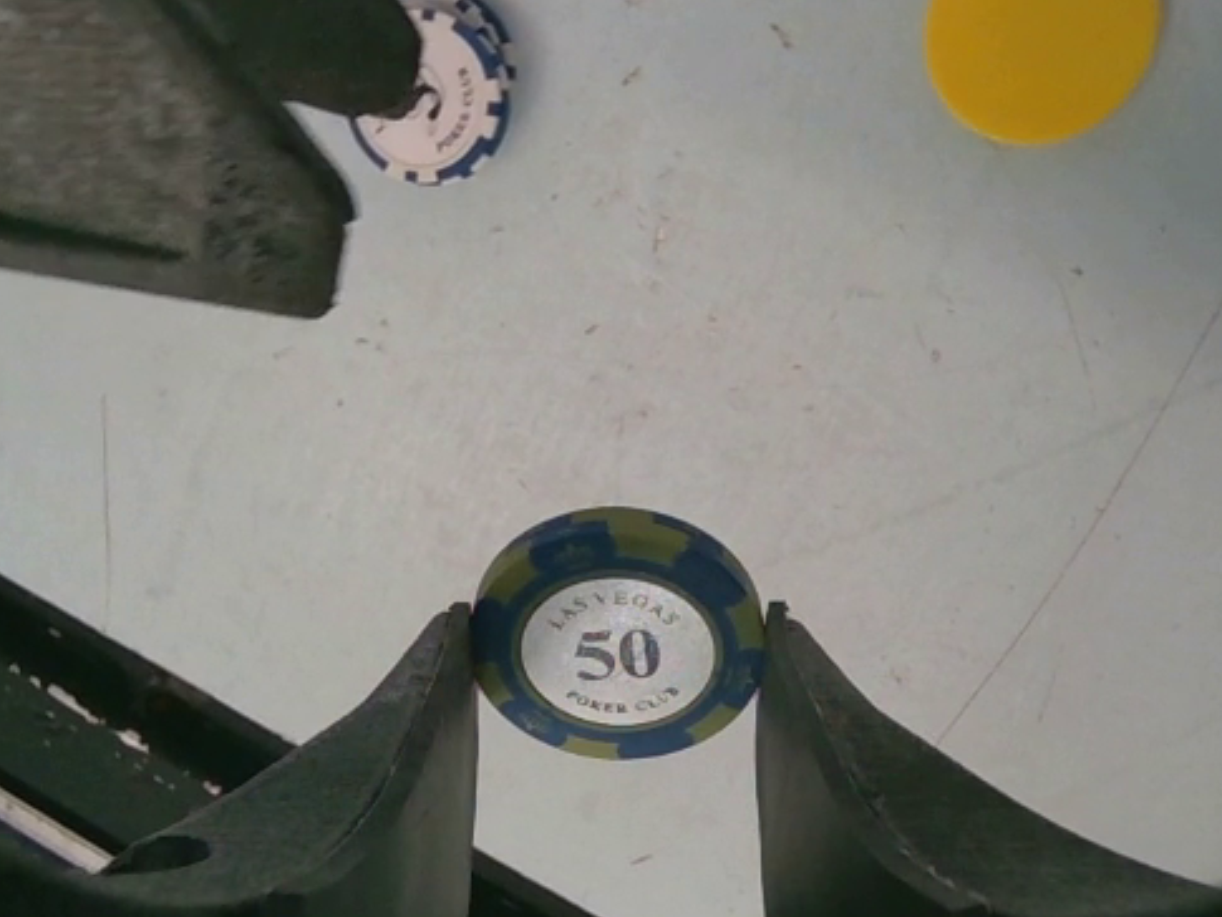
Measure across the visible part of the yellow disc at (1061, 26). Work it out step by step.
True size ≈ 5.1 cm
Edges: (925, 26), (1162, 26)
Size in pixels = 1162 - 925 = 237 px
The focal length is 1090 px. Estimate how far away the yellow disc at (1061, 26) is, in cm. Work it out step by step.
Distance from the camera = focal length × true size / size in pixels = 1090 × 5.1 / 237 = 23.5 cm
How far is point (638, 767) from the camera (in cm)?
31.4
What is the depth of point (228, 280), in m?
0.094
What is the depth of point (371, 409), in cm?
30.3
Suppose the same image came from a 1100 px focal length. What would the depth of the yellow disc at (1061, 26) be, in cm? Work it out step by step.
Distance from the camera = focal length × true size / size in pixels = 1100 × 5.1 / 237 = 23.7 cm
